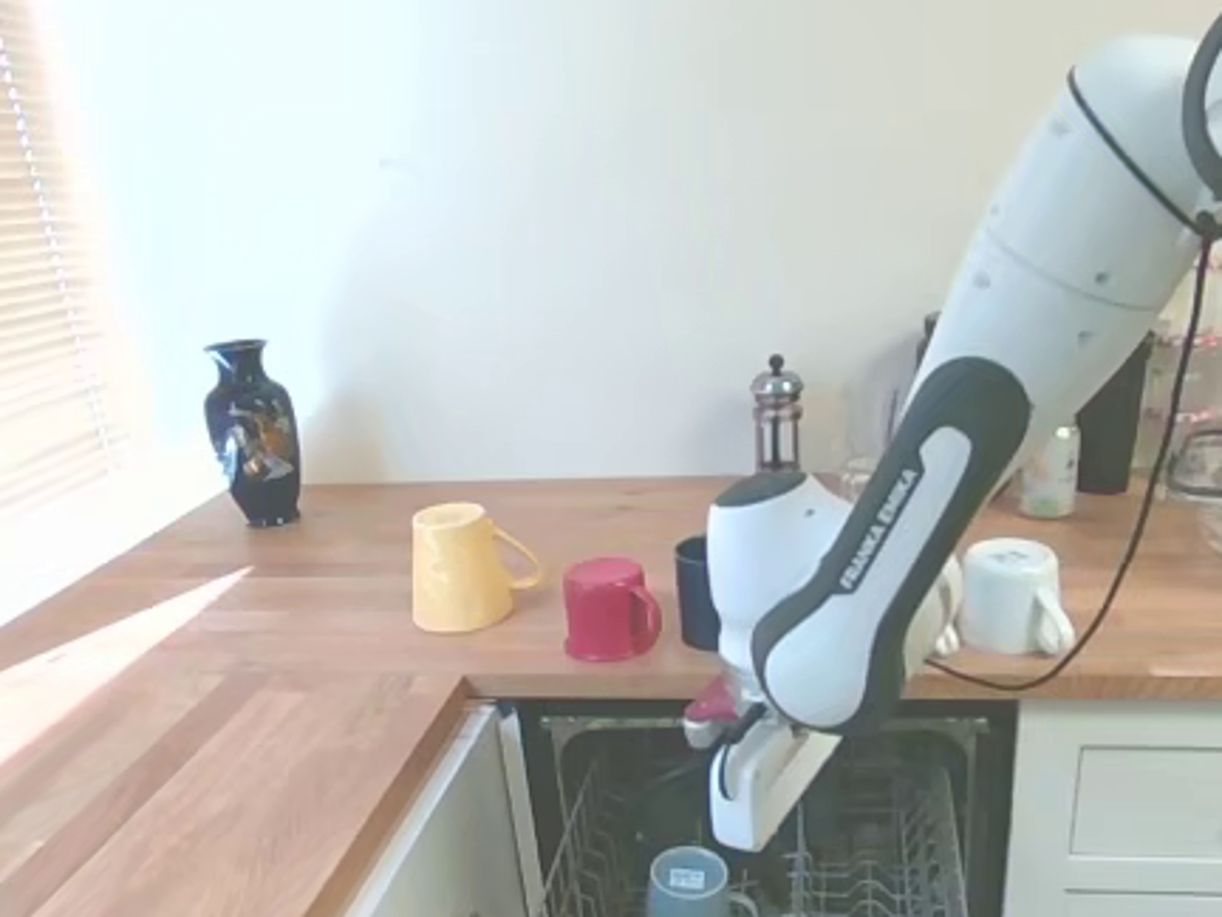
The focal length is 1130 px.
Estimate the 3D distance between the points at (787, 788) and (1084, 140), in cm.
49.6
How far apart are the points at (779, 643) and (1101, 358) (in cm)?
24.4
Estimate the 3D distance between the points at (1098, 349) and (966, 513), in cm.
10.9
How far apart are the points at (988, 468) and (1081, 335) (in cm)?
8.3
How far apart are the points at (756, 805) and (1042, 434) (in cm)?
34.2
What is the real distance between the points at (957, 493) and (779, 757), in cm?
29.6
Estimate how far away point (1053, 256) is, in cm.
57.1
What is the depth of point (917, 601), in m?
0.65
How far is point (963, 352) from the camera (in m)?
0.61
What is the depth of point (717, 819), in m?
0.83
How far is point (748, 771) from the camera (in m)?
0.81
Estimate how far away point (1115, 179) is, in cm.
54.5
